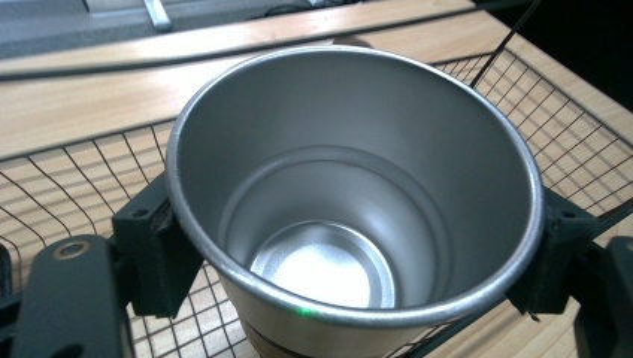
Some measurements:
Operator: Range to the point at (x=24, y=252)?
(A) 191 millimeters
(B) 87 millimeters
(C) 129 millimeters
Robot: A
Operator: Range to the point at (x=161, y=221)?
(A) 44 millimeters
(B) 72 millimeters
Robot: B
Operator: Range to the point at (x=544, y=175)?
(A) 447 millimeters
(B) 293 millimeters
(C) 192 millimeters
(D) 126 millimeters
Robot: B
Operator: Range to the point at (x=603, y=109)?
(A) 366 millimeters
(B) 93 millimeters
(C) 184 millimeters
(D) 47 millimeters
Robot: A
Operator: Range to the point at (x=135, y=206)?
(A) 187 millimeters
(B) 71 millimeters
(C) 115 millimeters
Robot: B
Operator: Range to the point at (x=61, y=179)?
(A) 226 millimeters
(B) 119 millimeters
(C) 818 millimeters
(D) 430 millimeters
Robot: A
